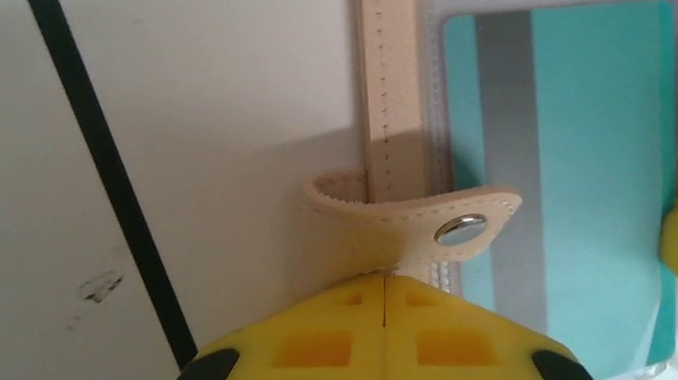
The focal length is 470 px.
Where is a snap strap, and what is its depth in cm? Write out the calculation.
Pixel: (458, 222)
Edges: (298, 232), (510, 216)
Size in the image = √((510 − 298)² + (232 − 216)²) = 213 px
True size ≈ 4.2 cm
Distance from the camera = focal length × true size / size in the image = 470 × 4.2 / 213 = 9.3 cm
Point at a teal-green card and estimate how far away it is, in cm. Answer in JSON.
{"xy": [589, 162], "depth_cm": 10.0}
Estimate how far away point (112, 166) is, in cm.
7.6
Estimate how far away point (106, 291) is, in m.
0.077
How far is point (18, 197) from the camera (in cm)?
7.1
